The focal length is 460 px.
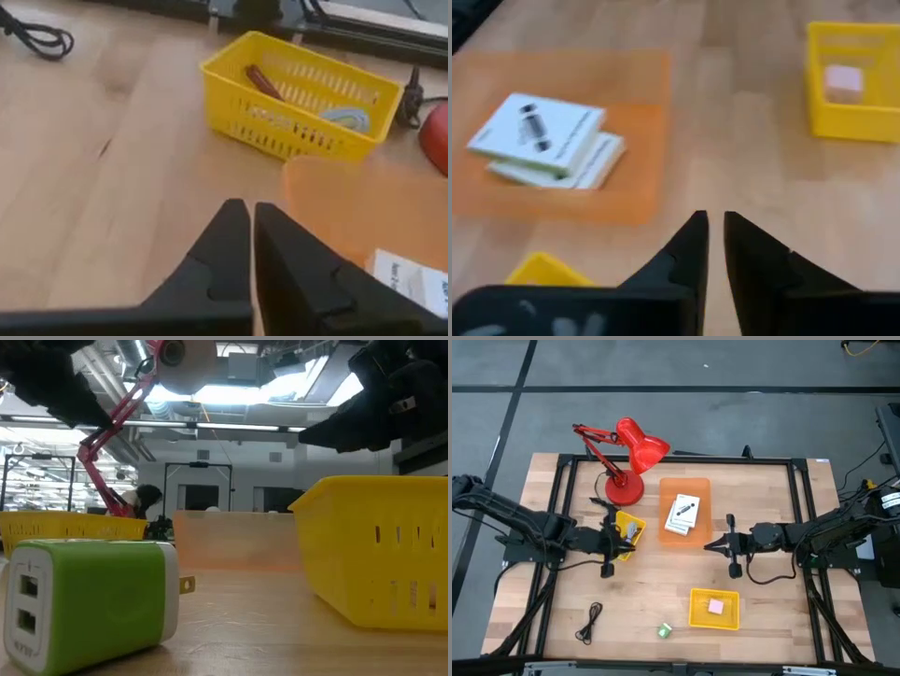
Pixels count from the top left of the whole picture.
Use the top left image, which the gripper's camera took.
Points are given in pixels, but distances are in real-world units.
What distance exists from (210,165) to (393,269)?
0.507 feet

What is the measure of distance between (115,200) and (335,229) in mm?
149

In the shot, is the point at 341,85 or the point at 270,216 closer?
the point at 270,216

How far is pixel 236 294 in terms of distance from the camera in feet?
0.215

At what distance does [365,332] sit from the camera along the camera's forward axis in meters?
0.053

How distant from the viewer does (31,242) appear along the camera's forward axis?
27.3 centimetres

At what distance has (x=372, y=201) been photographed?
29.4 cm

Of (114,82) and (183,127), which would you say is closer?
(183,127)

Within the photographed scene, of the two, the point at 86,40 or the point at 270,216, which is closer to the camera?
the point at 270,216

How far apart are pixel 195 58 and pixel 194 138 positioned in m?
0.152

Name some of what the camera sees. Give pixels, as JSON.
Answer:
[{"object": "maroon cord", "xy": [260, 82]}]

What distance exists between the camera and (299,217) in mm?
296

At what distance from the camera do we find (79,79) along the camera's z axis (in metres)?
0.427

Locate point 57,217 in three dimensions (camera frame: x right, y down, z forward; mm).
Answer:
(-107, 31, 293)

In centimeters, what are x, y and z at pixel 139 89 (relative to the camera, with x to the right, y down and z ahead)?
(-8.0, -7.5, 43.3)

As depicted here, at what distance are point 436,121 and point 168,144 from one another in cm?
25.6

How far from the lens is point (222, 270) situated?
0.073 meters

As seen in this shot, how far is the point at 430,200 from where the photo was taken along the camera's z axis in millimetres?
294
